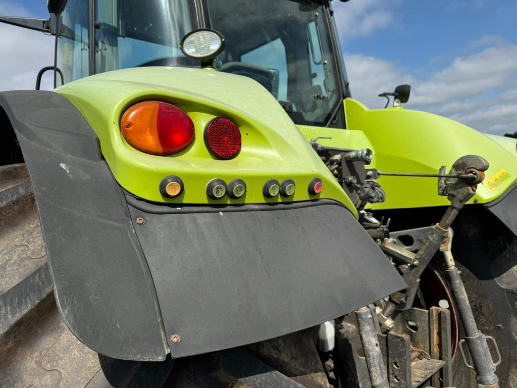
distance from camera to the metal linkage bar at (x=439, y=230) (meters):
1.85
